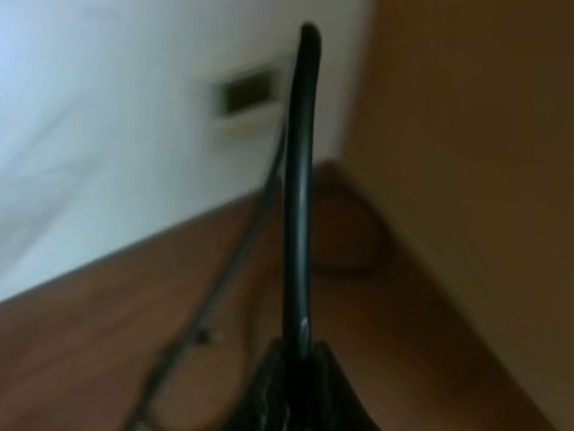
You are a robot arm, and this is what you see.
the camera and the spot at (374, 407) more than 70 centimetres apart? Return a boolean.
false
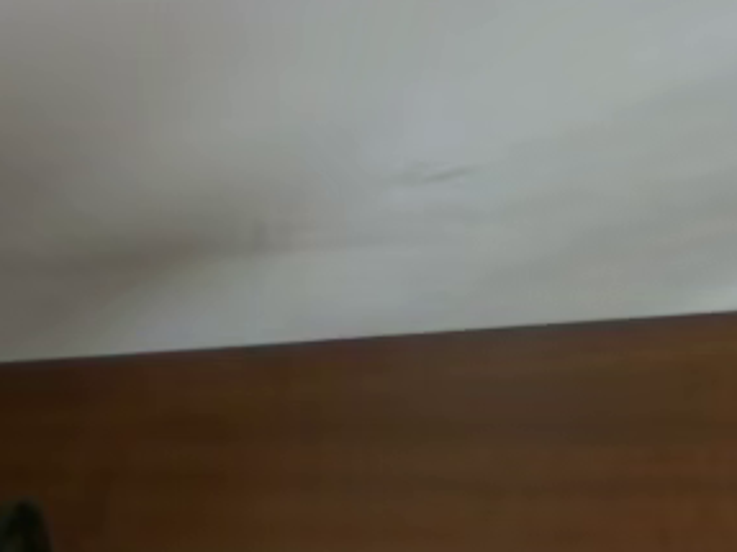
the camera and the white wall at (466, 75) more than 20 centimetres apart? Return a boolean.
true
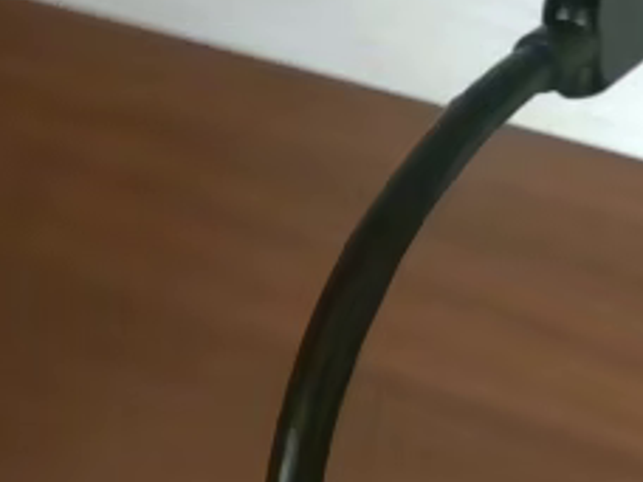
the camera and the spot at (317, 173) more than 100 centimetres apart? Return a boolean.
false
